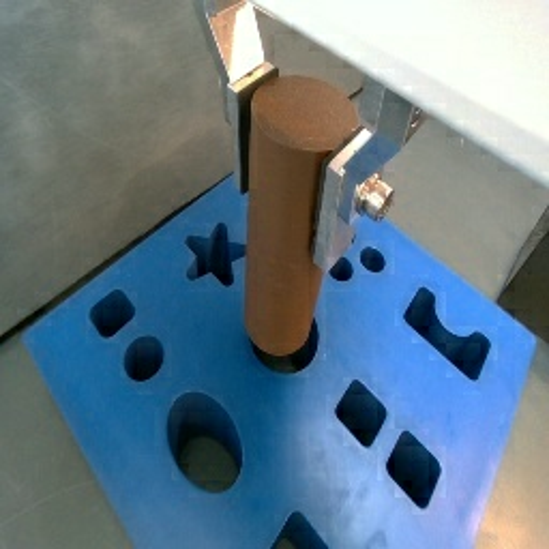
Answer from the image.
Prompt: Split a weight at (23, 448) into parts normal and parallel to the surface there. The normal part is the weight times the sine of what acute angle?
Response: 90°

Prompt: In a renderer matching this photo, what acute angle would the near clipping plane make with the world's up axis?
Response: 49°

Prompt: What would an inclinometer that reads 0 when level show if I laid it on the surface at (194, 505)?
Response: 1°

